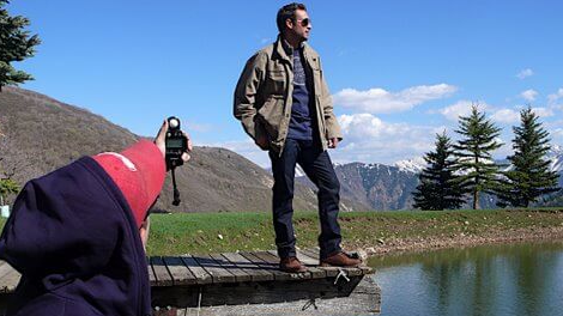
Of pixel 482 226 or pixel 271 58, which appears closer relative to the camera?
pixel 271 58

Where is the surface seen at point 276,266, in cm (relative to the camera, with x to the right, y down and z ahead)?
(-5, 111, 583)

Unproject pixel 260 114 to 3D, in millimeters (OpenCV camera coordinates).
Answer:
(-195, -412, 5482)

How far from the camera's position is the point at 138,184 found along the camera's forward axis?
1.41 meters

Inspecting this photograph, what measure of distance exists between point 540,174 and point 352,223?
24.5 metres

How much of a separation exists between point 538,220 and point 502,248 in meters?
7.23

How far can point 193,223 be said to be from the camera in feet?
79.4

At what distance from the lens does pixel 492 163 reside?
150ft

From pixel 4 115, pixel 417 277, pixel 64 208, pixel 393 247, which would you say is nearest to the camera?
pixel 64 208

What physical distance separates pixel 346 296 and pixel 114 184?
456 centimetres

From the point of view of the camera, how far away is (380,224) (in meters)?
30.9

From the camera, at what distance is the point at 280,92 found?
553 centimetres

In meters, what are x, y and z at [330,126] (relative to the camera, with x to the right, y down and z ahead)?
(0.49, -0.32, 5.81)

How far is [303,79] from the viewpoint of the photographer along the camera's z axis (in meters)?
5.68

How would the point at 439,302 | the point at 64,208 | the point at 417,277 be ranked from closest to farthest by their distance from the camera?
the point at 64,208, the point at 439,302, the point at 417,277

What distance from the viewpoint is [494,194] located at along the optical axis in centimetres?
4847

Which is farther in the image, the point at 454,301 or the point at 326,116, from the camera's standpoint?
the point at 454,301

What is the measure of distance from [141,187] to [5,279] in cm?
453

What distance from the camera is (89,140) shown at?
7637 cm

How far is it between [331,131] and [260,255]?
1.79 m

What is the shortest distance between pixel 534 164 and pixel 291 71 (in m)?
46.5

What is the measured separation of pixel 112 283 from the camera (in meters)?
1.29
